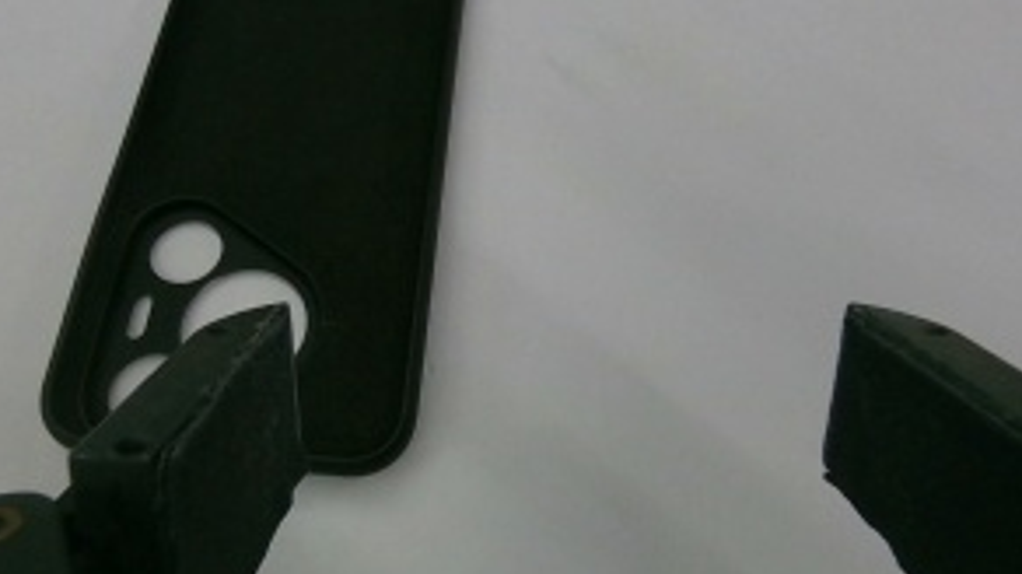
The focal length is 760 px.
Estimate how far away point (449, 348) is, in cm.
17.7
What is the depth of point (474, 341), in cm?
17.8
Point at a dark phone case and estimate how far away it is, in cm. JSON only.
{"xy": [281, 148], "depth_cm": 19.5}
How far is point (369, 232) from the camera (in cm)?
18.7
